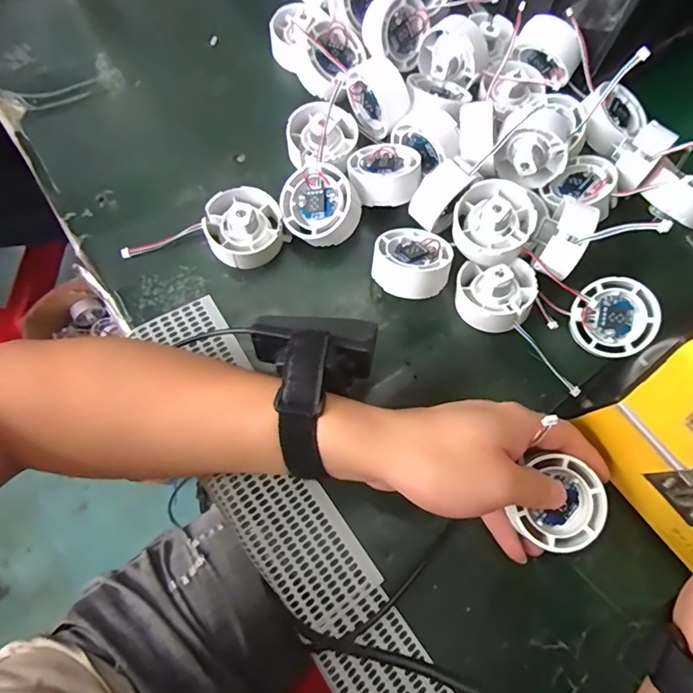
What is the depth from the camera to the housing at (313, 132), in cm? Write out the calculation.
Edges: (285, 134), (358, 134)
True size across the line of sight ≈ 5.8 cm
Apparent size = 358 - 285 = 73 px
Focal length ≈ 480 px
Distance = focal length · true size / apparent size = 480 · 5.8 / 73 = 38.1 cm
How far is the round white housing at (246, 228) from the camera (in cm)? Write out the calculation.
Edges: (204, 235), (290, 236)
True size across the line of sight ≈ 6.2 cm
Apparent size = √((290 - 204)² + (236 - 235)²) = 86 px
Distance = focal length · true size / apparent size = 480 · 6.2 / 86 = 34.6 cm
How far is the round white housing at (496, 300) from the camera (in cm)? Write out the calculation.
Edges: (455, 295), (537, 295)
True size across the line of sight ≈ 5.9 cm
Apparent size = 537 - 455 = 82 px
Distance = focal length · true size / apparent size = 480 · 5.9 / 82 = 34.5 cm
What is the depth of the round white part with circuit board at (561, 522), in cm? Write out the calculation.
Edges: (504, 508), (608, 508)
True size across the line of sight ≈ 6.0 cm
Apparent size = 608 - 504 = 104 px
Distance = focal length · true size / apparent size = 480 · 6.0 / 104 = 27.7 cm
